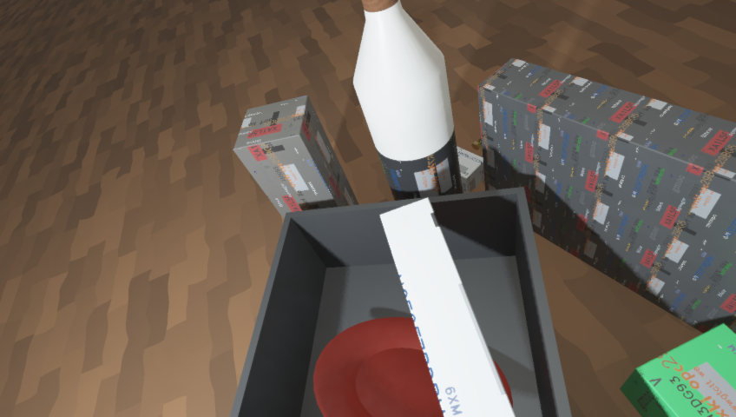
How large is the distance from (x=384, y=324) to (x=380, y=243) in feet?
0.310

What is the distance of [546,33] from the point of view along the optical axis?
728 millimetres

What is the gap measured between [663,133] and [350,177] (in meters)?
0.425

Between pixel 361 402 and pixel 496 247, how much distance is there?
0.754 ft

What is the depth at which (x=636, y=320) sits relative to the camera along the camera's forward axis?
39.0 cm

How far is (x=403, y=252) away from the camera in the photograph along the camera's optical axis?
31.7 centimetres

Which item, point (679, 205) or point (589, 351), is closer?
point (679, 205)

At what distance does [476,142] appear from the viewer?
58.7cm

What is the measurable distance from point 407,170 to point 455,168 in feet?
0.205

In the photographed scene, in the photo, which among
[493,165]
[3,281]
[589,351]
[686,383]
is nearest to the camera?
[686,383]

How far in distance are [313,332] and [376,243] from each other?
13.2 centimetres

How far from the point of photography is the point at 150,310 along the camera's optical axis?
0.576m

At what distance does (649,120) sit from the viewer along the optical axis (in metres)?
0.302

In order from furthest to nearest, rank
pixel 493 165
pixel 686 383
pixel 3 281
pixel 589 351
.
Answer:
pixel 3 281 > pixel 493 165 > pixel 589 351 > pixel 686 383

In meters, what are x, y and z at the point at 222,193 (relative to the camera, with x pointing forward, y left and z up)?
(0.701, 0.263, 0.027)

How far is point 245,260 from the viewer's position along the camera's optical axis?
0.586 metres

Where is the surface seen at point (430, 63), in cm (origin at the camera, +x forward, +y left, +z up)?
(33.7, -5.4, 12.6)

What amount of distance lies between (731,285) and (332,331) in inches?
14.95

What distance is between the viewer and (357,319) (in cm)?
47.2

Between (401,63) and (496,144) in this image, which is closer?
(401,63)

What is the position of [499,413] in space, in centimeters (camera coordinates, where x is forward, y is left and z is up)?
(25.5, -8.6, -13.4)

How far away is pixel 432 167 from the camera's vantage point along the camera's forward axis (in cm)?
40.8

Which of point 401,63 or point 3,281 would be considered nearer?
point 401,63
